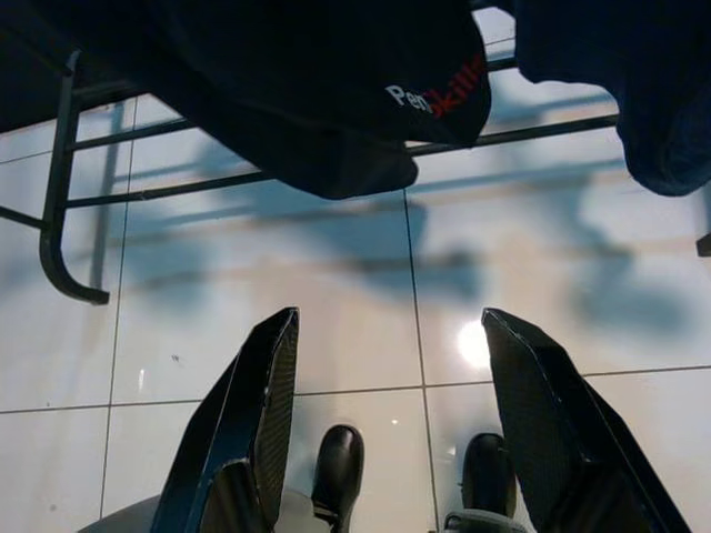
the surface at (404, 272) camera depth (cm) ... 73.5
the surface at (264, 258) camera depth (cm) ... 81.7
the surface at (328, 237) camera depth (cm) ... 79.2
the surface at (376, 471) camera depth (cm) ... 67.1
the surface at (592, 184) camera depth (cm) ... 69.0
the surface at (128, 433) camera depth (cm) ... 81.0
